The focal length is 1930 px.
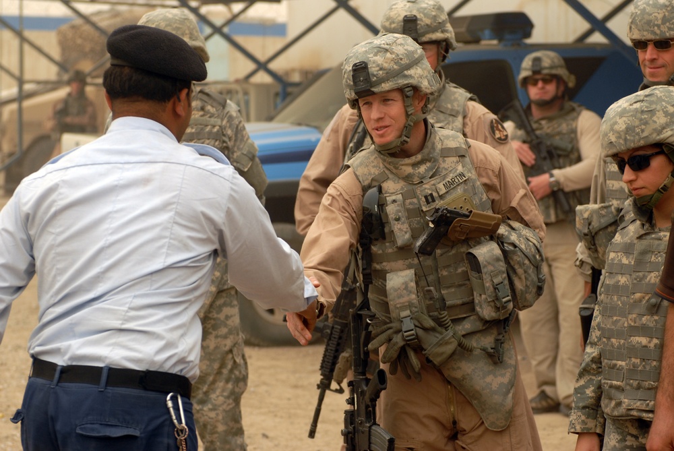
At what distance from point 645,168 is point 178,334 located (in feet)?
5.82

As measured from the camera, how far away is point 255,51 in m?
43.3

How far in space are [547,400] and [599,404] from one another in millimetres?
6220

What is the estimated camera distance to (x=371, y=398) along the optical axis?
22.4 feet

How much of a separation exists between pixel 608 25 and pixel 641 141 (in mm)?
12671

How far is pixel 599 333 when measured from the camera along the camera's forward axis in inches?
252

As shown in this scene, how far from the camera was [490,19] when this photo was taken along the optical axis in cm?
1559

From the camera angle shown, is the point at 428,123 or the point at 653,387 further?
the point at 428,123

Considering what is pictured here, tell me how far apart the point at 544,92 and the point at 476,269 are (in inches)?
240

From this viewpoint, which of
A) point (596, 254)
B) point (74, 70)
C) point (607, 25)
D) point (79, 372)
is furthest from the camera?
point (74, 70)

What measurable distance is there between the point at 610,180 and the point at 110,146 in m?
3.04

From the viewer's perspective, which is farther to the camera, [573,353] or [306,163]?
[306,163]

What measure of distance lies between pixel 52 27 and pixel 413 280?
43608mm

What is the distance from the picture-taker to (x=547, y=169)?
494 inches

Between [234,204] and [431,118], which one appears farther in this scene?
[431,118]

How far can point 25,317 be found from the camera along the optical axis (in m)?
19.2

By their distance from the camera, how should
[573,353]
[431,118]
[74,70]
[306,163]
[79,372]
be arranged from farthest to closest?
1. [74,70]
2. [306,163]
3. [573,353]
4. [431,118]
5. [79,372]

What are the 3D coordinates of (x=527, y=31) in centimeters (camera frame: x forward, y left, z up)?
(1582, -156, 159)

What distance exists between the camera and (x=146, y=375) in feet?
16.5

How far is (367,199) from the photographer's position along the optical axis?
6798 mm

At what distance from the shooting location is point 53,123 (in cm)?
3411

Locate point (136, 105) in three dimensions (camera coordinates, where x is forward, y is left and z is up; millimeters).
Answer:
(5420, 563, 337)

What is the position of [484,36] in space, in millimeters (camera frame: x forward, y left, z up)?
(15802, -1211, 1544)
